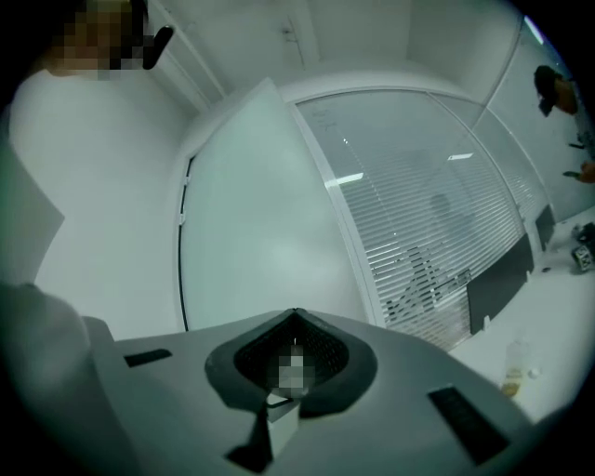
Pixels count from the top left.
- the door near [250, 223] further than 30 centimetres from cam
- yes
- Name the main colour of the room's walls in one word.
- White
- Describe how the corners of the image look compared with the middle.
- Dark, almost black
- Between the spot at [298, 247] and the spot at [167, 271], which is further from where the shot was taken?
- the spot at [167, 271]
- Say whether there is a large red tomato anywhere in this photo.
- No, there isn't one.
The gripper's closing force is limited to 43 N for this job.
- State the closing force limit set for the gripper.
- The closing force limit is 43 N.
